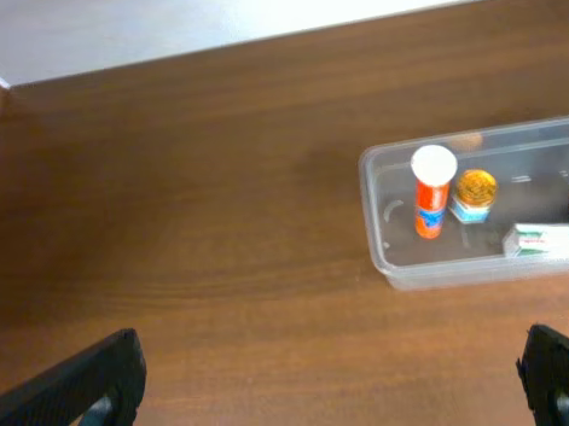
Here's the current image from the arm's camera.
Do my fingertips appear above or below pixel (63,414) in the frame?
above
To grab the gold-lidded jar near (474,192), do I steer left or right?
right
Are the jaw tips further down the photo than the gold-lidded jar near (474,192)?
yes
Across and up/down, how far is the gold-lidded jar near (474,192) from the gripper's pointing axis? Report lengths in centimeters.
right by 14.1; down by 8.9
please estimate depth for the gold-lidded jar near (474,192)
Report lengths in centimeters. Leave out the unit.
40.4
